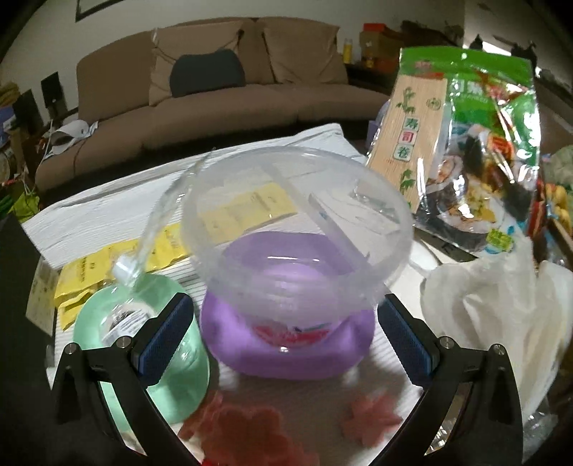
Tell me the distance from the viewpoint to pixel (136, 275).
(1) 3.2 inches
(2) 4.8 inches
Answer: 2
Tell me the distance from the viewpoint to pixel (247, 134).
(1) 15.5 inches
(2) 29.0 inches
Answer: 2
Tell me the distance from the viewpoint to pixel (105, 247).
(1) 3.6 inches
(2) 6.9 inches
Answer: 2
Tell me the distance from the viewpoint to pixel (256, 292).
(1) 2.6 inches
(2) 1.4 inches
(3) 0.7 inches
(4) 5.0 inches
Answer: 1
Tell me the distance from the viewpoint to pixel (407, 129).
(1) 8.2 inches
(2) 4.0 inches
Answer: 1
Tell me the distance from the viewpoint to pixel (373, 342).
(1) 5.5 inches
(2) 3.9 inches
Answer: 1
